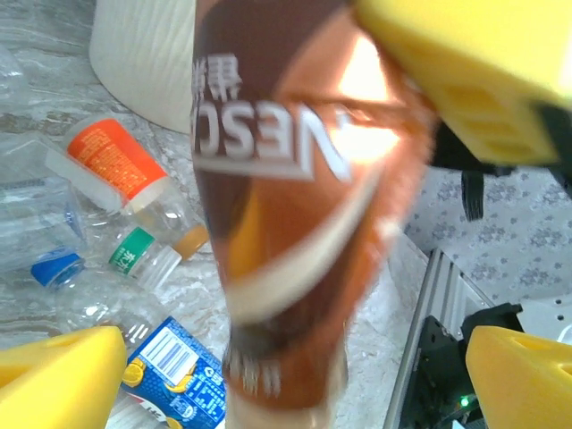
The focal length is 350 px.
- How far is the orange-labelled bottle at column 116, row 161 from where the picture was taken?
Options: 1162 mm | 607 mm | 317 mm | 2226 mm
- 317 mm
- Find the depth of the blue cap at column 55, row 268.
Options: 561 mm | 374 mm | 249 mm
- 249 mm
- The green-labelled bottle at column 147, row 255 nearer to the lens than the surface at column 51, row 208?
Options: Yes | No
- No
